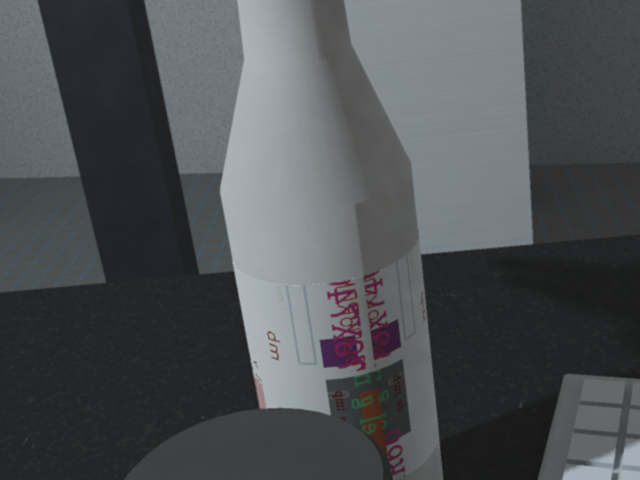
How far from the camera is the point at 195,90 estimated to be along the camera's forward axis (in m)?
2.882

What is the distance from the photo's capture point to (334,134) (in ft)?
0.908

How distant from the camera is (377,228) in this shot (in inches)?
11.23

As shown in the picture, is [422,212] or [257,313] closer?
[257,313]

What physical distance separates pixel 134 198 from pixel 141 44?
0.792ft

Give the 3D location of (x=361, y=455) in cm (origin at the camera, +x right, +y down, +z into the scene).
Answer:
(1.0, 5.2, 23.5)

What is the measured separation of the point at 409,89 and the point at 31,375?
1.061m

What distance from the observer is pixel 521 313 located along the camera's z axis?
0.490m

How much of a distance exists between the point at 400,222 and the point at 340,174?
0.027 meters

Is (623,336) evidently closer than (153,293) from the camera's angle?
Yes

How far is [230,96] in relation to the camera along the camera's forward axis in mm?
2857

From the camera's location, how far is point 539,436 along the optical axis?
0.395 metres

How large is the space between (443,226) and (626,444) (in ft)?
3.987

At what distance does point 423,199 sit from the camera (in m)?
1.547

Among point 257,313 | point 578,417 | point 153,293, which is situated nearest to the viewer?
point 257,313

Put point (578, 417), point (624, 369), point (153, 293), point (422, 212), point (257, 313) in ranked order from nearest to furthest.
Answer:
point (257, 313) → point (578, 417) → point (624, 369) → point (153, 293) → point (422, 212)

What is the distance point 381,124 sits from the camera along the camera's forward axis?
0.288 metres

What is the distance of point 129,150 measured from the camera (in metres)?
1.514

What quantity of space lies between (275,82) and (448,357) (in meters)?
0.222

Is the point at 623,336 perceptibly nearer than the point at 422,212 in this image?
Yes

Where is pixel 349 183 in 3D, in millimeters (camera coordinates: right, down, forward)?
(8, -16, 278)

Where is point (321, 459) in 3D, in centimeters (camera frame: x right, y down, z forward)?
(0.0, 5.3, 23.6)

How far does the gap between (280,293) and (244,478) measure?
0.072m
